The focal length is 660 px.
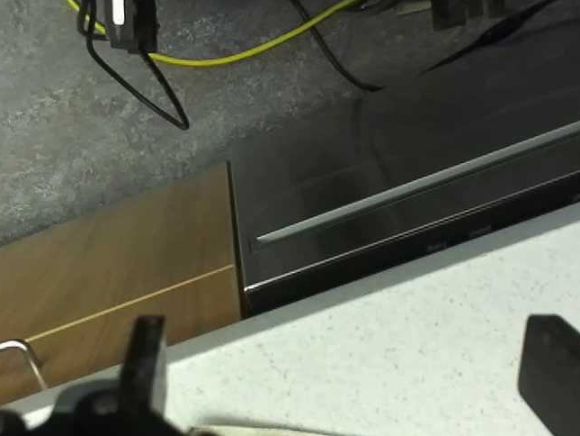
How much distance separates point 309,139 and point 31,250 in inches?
18.33

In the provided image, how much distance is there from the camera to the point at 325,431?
1.378 feet

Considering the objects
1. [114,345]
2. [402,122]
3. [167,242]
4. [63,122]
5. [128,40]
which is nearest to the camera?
[128,40]

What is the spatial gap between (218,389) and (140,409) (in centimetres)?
30.3

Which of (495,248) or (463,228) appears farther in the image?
(463,228)

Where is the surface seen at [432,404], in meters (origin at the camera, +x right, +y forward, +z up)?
(0.088, 0.422, -0.118)

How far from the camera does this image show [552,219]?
1.362 feet

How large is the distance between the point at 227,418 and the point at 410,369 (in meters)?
0.118

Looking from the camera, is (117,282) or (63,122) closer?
(117,282)

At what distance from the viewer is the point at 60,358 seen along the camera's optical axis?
511 millimetres

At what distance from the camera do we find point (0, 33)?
1.138 m

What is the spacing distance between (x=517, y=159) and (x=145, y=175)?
0.833 meters

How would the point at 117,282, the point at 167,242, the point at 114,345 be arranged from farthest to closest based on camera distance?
the point at 167,242
the point at 117,282
the point at 114,345

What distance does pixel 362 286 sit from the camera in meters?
0.410

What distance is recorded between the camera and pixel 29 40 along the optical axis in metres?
1.146

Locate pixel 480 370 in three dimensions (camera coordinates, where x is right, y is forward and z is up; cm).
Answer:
(11.6, 42.0, -9.5)

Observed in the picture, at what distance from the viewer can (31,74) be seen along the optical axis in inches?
45.72

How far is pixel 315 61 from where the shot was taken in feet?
3.965

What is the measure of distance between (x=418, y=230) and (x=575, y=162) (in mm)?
119

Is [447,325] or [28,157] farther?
[28,157]

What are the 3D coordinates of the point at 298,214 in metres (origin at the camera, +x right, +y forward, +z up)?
(0.006, 0.589, 0.002)

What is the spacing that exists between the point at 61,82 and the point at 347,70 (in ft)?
1.691

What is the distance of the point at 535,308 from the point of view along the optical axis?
41.3cm
